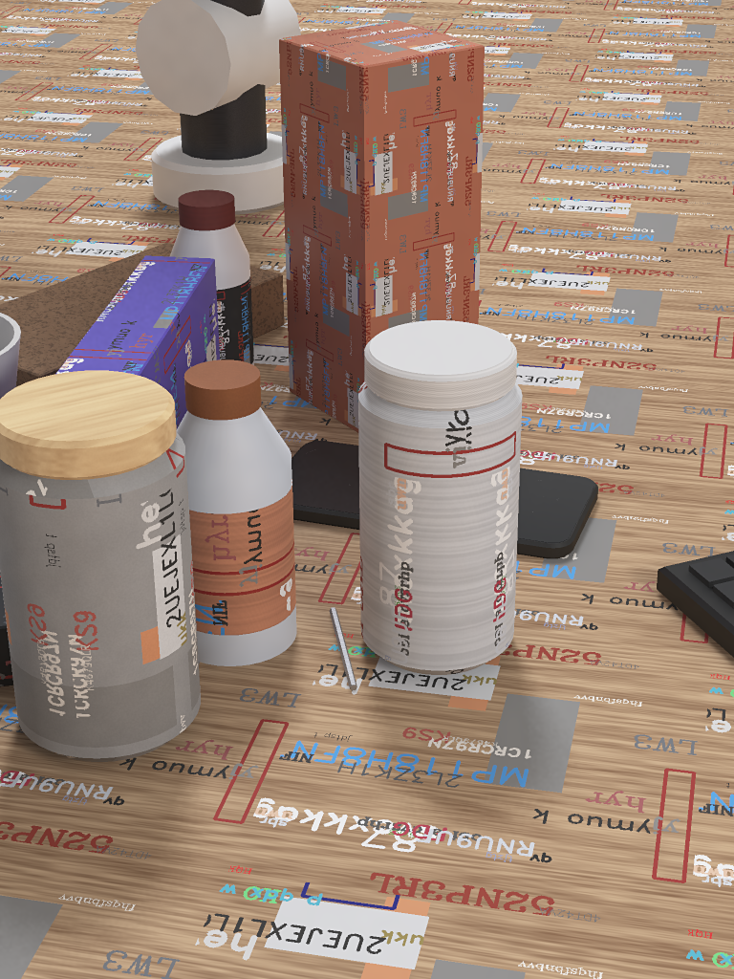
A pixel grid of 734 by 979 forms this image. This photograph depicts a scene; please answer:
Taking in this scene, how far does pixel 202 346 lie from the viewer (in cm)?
88.2

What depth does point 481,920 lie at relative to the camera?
58.2 centimetres

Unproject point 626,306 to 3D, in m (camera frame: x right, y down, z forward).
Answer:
(0.161, -0.113, 1.084)

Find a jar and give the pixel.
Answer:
(439, 495)

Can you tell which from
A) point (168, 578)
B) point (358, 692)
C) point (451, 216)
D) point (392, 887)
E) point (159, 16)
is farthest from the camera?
point (159, 16)

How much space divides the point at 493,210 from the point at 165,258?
0.41 m

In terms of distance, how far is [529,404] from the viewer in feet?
3.13

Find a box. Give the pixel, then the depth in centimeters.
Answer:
(377, 195), 86.0 centimeters

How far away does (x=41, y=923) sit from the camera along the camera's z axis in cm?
58.3

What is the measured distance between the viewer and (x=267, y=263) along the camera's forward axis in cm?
115.9

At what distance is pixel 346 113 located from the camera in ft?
2.79

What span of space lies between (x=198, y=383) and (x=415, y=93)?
24.3cm

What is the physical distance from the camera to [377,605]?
0.71 metres

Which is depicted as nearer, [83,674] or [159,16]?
[83,674]

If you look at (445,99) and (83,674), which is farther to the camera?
(445,99)

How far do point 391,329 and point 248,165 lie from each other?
1.894 feet

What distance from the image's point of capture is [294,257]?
3.040 ft

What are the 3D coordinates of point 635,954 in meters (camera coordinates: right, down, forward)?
(0.087, 0.151, 0.567)

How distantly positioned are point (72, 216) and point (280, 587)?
610 millimetres
